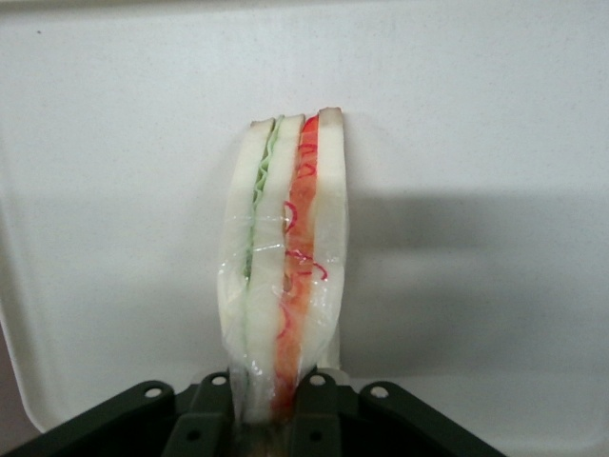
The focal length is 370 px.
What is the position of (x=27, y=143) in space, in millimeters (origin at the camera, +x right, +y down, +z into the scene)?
(-155, -50, 203)

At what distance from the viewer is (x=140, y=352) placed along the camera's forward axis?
9.17 inches

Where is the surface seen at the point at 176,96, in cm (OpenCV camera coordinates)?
(-6.7, -7.0, 18.9)

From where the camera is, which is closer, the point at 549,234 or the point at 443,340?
the point at 549,234

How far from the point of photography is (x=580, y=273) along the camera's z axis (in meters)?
0.19

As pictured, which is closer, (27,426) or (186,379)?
(186,379)

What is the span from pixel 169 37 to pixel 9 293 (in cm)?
18.6

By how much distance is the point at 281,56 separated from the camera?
7.07 inches

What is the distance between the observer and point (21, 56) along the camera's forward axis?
0.625ft

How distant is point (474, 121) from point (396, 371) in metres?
0.15

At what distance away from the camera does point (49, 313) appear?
0.759 feet

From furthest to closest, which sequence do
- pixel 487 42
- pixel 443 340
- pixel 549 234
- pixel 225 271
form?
pixel 443 340 → pixel 549 234 → pixel 487 42 → pixel 225 271

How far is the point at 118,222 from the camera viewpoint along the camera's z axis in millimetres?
210

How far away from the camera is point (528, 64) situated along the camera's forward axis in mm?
170

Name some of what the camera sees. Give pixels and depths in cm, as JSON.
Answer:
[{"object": "tray", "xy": [476, 142], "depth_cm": 18.1}, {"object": "sandwich", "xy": [285, 295], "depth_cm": 13.3}]

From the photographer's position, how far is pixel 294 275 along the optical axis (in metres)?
0.14

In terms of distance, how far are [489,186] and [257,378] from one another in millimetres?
146

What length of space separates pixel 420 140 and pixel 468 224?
5.1cm
